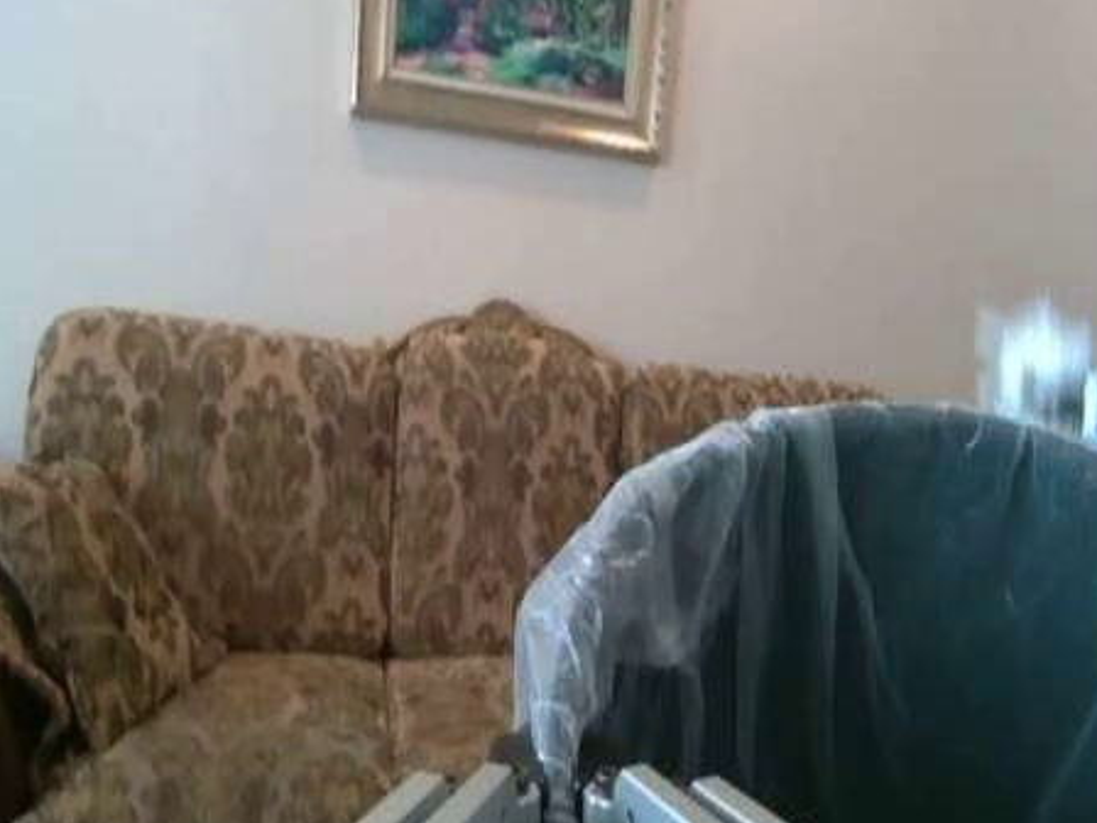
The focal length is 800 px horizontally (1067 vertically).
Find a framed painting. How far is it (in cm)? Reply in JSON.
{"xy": [517, 11], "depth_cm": 204.6}
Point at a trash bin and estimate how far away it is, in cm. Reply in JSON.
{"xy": [941, 630], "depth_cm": 30.4}
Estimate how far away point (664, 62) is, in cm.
213.3
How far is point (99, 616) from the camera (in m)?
1.270
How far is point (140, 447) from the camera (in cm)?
164.8
